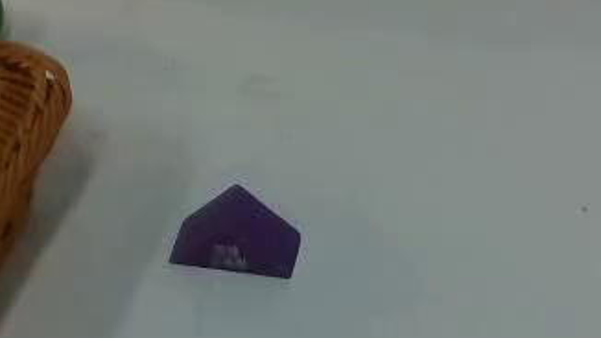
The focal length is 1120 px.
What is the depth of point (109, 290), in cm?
51.3
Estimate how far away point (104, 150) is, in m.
0.58
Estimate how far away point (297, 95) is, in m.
0.60
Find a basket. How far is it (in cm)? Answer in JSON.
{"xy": [34, 111], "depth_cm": 49.5}
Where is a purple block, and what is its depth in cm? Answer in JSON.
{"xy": [236, 235], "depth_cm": 50.0}
